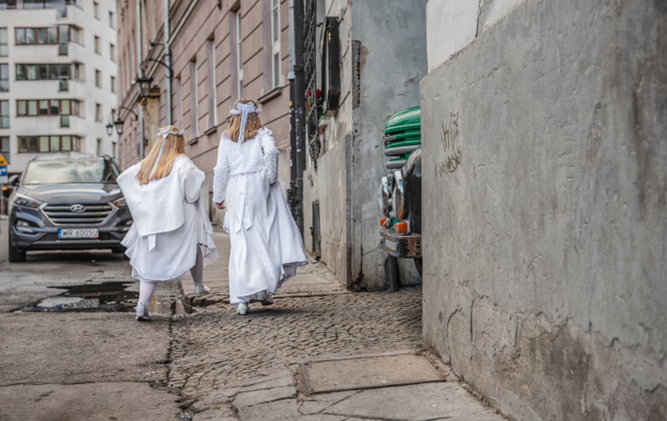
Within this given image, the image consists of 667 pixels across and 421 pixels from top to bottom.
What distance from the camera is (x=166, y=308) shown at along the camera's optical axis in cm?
707

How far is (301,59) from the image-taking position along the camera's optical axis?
11469 mm

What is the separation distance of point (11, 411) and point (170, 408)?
713 millimetres

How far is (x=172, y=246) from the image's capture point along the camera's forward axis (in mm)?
6676

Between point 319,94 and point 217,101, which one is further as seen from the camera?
point 217,101

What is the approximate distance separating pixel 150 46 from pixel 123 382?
2690 centimetres

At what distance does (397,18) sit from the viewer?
7.11 m

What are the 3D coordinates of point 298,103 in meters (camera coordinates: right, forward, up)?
(-0.50, 11.59, 1.53)

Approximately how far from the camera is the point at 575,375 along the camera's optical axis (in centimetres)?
251

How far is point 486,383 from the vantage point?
11.1 feet

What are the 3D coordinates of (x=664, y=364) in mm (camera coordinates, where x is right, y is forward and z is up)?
(833, 2027, -387)

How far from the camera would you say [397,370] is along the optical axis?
3.97 m

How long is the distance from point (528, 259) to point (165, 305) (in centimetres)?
491

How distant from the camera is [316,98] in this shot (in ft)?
30.7

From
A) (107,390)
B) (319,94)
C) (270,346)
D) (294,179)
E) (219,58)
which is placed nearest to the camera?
(107,390)

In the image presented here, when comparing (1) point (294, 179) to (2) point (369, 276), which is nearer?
(2) point (369, 276)

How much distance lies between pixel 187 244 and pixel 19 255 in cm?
600

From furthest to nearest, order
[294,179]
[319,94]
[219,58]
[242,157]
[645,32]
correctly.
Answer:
[219,58], [294,179], [319,94], [242,157], [645,32]

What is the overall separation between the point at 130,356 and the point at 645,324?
353 centimetres

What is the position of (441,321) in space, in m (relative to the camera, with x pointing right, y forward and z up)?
(0.56, 4.14, -0.57)

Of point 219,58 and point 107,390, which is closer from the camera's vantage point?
point 107,390

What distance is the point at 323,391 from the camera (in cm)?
369

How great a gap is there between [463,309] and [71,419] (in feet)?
6.03
